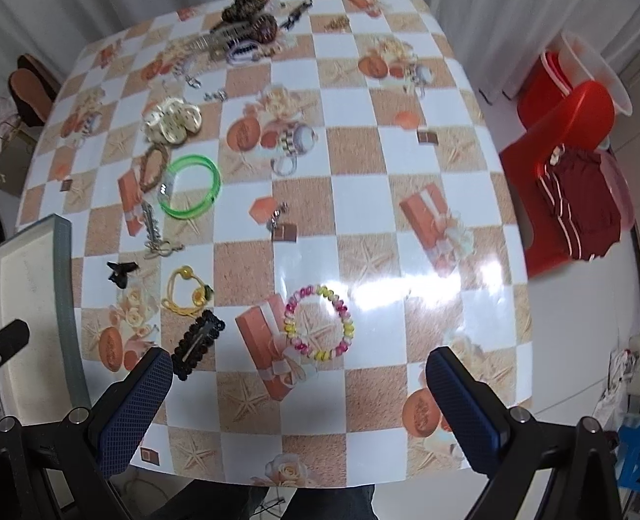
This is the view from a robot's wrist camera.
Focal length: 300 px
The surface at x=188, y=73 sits 36 centimetres from the camera.
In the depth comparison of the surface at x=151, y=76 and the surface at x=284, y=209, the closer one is the surface at x=284, y=209.
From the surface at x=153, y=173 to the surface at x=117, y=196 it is 6 centimetres.
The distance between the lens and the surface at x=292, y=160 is 32 centimetres.
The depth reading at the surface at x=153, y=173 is 32 centimetres.
